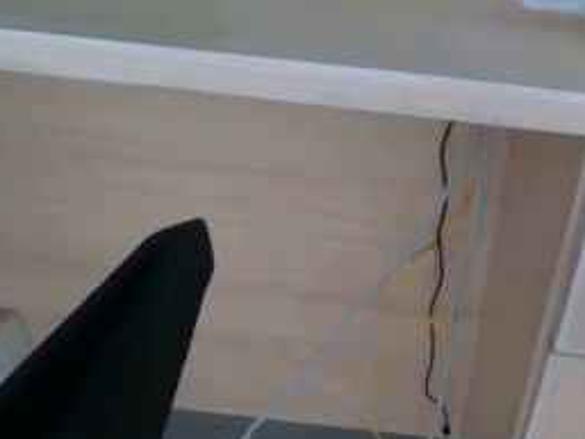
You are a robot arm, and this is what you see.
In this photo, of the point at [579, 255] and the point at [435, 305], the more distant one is the point at [435, 305].
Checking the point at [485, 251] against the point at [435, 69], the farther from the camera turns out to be the point at [485, 251].
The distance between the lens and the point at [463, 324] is 38.4 in.
